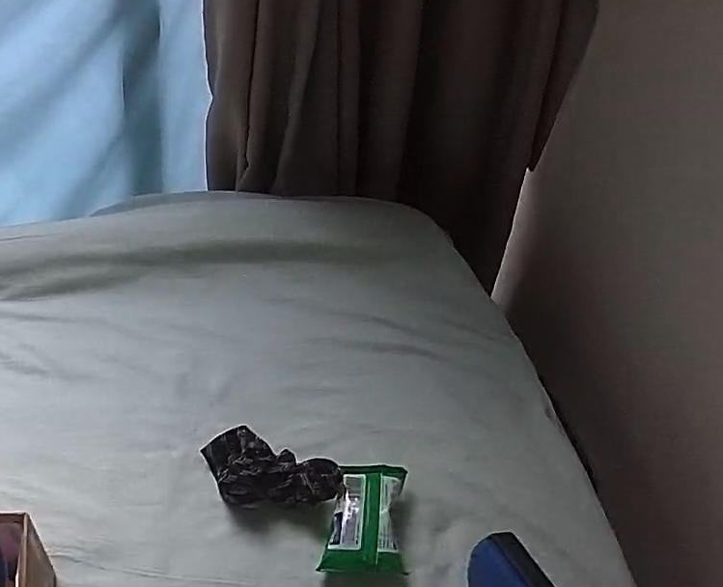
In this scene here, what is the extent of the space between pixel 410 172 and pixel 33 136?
670 millimetres

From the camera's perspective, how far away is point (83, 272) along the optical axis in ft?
2.283

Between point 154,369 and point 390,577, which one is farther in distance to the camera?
point 154,369

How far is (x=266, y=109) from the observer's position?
0.805 metres

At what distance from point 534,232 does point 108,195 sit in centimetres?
77.1

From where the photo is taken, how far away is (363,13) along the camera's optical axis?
0.818 meters

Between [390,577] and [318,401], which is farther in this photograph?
[318,401]

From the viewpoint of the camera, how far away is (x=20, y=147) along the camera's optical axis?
926 millimetres

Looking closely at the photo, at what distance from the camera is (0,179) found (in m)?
0.942

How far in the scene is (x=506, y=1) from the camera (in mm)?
832

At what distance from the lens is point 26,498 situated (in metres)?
0.457

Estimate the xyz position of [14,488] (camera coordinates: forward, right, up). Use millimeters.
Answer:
(462, -320, -179)

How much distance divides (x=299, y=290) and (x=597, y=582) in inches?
18.95

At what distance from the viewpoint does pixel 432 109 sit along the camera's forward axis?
94.2 centimetres

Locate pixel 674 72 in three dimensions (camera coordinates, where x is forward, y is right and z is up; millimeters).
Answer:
(631, 403, 281)

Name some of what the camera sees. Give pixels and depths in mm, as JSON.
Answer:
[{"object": "cardboard box", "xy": [39, 585], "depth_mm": 349}, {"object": "dark patterned sock", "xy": [265, 470], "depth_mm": 487}, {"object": "green wipes pack", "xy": [366, 523], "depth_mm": 465}]

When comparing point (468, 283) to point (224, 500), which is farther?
point (468, 283)

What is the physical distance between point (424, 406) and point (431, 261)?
0.804ft
